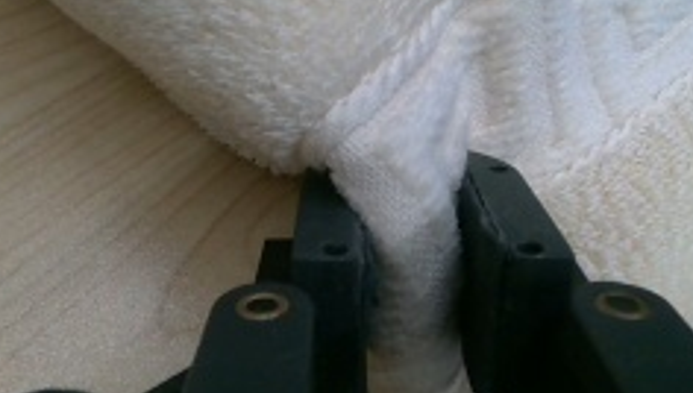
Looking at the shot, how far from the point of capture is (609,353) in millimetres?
63

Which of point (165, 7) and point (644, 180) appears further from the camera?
point (644, 180)

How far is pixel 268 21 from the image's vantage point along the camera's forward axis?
84mm

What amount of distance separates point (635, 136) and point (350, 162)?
0.052m

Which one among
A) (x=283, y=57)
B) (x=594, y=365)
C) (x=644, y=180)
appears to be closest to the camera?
(x=594, y=365)

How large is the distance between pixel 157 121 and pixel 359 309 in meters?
0.064

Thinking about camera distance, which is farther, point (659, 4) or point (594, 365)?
point (659, 4)

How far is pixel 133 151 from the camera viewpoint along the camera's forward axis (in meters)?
0.117

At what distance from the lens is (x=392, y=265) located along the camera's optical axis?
0.089 m

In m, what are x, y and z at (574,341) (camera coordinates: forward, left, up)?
(0.069, -0.024, -0.015)

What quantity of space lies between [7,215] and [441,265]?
72mm

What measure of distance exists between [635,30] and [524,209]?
0.048 m

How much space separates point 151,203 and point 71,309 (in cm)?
2.2

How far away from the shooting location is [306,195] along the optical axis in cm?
9.1

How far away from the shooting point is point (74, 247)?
107 millimetres

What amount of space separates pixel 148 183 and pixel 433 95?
5.5 centimetres

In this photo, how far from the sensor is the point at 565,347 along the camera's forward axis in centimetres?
7.2

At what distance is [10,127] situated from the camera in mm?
111

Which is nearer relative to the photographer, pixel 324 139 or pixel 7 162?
pixel 324 139

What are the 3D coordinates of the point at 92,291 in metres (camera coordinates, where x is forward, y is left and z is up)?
(0.105, 0.042, -0.016)

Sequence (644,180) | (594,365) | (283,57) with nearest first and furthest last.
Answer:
(594,365) < (283,57) < (644,180)

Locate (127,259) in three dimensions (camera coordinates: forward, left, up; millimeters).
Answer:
(109, 38, -11)

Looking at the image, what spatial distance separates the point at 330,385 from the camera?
0.257ft
